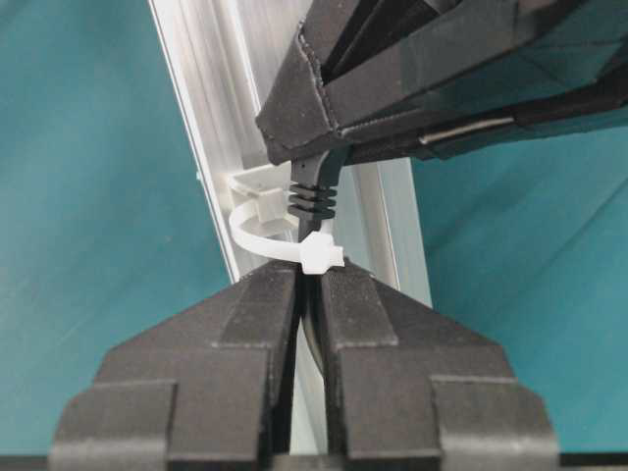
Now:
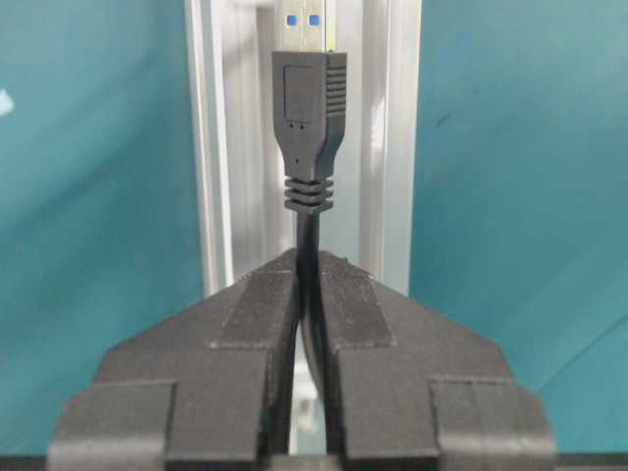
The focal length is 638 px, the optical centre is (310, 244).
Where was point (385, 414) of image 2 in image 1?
on the gripper
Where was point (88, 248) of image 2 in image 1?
[43, 66]
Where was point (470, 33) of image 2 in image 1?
out of view
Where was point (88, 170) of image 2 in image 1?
out of view
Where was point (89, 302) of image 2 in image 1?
[58, 126]
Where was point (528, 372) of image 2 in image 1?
[591, 179]
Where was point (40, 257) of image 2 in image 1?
out of view
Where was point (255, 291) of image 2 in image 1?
on the gripper
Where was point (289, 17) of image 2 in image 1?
out of view
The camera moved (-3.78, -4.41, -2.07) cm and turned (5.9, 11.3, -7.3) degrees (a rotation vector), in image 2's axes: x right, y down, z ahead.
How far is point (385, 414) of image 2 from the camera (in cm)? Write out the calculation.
Match in image 1: it moves with the camera, so can't triangulate
Depth by eye ~ 7.2 cm
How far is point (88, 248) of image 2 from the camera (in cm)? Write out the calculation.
Match in image 1: (43, 66)
Lens distortion: small
Without the rotation = (43, 66) rotated by (-5.9, -11.3, 7.3) degrees = (-86, 77)
Shift in x = -86 - 88 = -174 px
Pixels from centre = -86 - 310 = -396 px
Depth = (focal length * move right - pixels from centre * move ahead) / shift = (638 * (-3.78) - (-396) * (-2.07)) / (-174) = (-2411.64 - 819.72) / (-174) = -3231.36 / (-174) = 18.6 cm
